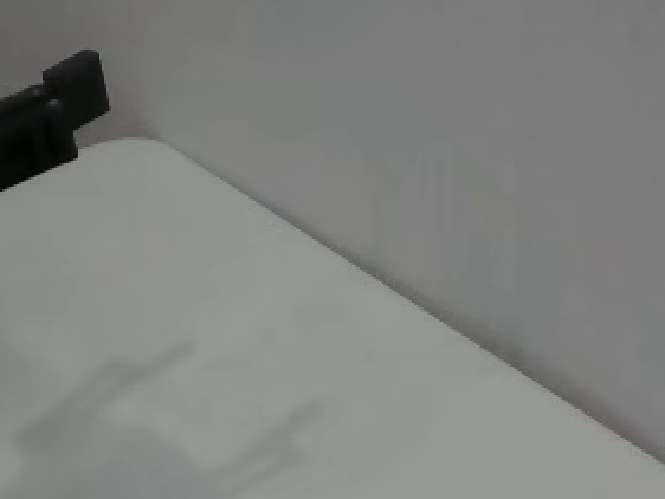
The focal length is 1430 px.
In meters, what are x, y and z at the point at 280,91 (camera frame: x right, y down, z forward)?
(-0.023, -0.068, 0.623)

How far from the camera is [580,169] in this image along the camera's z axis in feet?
1.609

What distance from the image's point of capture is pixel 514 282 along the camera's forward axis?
1.777 ft

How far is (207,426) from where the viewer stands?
1.732ft

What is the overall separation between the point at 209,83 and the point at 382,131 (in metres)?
0.124

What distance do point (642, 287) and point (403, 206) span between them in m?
0.125

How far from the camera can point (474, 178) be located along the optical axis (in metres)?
0.539

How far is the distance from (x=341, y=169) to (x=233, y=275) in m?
0.066

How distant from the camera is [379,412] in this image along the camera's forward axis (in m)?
0.531

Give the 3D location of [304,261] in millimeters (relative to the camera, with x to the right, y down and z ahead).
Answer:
(-12, 5, 627)

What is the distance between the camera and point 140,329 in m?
0.585

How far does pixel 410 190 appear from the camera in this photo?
57.3 centimetres

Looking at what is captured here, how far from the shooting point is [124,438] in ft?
1.714

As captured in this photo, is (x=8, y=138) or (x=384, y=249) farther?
(x=384, y=249)

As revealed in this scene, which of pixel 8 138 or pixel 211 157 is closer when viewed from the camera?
pixel 8 138

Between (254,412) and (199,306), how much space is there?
7.9 cm

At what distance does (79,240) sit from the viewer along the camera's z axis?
25.58 inches

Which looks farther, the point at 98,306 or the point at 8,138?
the point at 98,306

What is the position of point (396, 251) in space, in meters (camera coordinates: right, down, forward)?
(0.026, 0.001, 0.597)

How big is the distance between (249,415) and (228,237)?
0.437 ft

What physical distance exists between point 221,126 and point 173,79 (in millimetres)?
39
